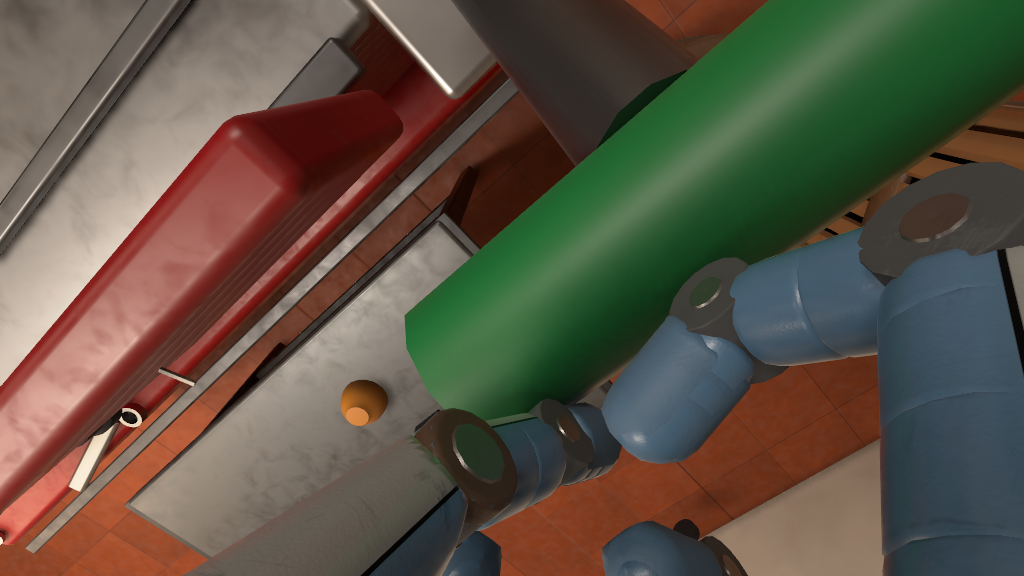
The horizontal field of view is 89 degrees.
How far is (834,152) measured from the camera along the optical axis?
0.368 ft

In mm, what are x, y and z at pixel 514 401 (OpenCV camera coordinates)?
(1, 31, 140)

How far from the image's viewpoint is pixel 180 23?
0.535m

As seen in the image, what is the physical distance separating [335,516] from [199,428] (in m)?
2.714

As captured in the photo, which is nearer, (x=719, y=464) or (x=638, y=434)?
(x=638, y=434)

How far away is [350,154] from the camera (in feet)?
1.265

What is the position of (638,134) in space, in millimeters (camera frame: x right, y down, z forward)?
(31, -38, 129)

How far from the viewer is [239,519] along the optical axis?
1417mm

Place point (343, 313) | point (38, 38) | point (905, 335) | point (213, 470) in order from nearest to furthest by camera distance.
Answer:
point (905, 335) → point (38, 38) → point (343, 313) → point (213, 470)

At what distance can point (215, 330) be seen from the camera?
1.231 metres

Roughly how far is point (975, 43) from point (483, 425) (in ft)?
0.409

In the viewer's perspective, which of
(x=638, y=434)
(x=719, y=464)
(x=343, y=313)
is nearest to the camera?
(x=638, y=434)

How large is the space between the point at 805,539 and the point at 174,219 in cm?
263.6

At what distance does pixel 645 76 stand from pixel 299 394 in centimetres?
127.4

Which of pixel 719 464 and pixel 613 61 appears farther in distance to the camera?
pixel 719 464

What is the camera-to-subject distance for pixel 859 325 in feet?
0.269

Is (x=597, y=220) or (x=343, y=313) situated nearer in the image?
(x=597, y=220)

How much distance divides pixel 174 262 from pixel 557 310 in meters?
0.289

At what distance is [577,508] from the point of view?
2.490 metres

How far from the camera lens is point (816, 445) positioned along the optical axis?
91.19 inches

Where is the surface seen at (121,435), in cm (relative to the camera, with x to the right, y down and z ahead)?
(-103.1, 39.0, 137.1)

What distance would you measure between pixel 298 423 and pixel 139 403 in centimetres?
42.4

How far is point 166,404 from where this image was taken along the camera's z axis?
7.473ft
